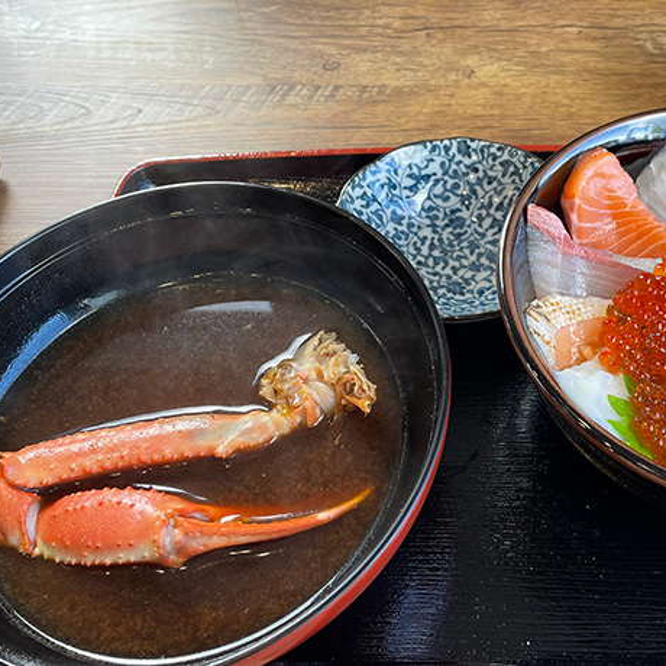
Nearer to camera: the small blue and white dish near column 445, row 213, or the salmon sashimi slice near column 611, row 210?
salmon sashimi slice
What distance separates the salmon sashimi slice near column 611, row 210 from the small blue and white dish near column 445, row 213? (in mm) No need to be exact. Just the number.
96
Exceeds 70 mm in width: the salmon sashimi slice near column 611, row 210? Yes or no?
no
What width must the gripper clear to close on the small blue and white dish near column 445, row 213? (in mm) No need to be exact. Just the number.
90
